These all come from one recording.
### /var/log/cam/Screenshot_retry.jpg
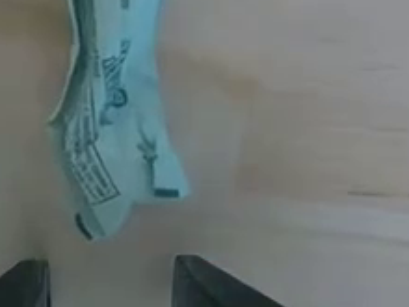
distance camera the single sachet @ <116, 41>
95mm
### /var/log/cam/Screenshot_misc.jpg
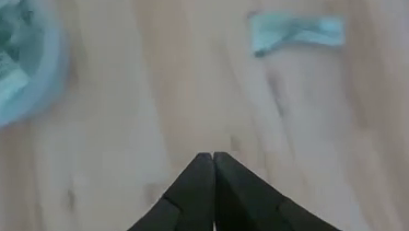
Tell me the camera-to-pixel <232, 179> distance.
85mm
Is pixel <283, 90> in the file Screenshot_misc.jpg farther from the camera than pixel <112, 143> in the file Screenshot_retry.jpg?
yep
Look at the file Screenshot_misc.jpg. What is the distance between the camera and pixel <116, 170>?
241mm
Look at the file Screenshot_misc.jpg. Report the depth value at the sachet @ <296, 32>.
233mm
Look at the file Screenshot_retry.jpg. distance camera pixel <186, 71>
106mm
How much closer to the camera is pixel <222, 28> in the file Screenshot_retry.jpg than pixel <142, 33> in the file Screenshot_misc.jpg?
144mm
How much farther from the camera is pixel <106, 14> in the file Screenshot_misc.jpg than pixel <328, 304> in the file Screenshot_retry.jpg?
130mm
